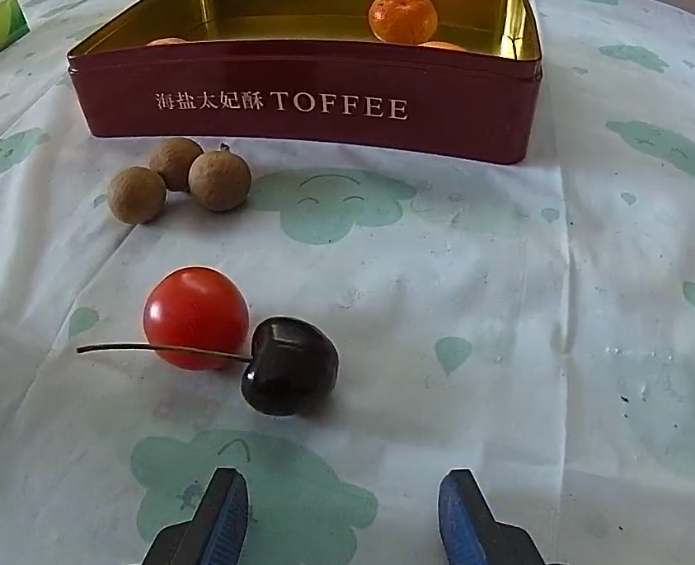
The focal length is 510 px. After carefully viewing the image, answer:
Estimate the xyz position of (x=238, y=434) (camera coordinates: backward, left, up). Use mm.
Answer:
(-136, 31, -42)

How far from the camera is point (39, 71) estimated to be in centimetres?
34.6

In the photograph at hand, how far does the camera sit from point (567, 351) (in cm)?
15.1

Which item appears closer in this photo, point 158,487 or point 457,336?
point 158,487

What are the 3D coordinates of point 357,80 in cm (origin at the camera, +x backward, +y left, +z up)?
(-20.4, -0.4, 8.6)

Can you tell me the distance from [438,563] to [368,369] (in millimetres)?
60

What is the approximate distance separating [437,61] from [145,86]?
0.452 feet

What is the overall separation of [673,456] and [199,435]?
14.3 centimetres

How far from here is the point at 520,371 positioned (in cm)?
14.7

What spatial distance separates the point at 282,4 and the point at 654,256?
0.31 m

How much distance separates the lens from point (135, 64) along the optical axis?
21.5 centimetres

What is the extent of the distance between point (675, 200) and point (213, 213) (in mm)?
210

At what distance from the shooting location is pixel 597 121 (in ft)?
0.81

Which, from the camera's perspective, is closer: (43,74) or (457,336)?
(457,336)

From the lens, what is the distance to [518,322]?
0.522 feet

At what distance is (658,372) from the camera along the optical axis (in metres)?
0.14

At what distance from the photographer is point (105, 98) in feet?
0.77

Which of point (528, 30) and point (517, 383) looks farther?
point (528, 30)

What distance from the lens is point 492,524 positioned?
89 millimetres

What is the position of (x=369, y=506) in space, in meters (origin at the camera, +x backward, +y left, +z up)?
(-0.122, -0.006, -0.057)

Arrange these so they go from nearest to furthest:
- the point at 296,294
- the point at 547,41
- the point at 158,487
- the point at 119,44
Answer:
the point at 158,487 → the point at 296,294 → the point at 119,44 → the point at 547,41

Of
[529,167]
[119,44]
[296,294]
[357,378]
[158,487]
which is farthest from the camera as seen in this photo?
[119,44]

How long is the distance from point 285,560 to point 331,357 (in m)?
0.06
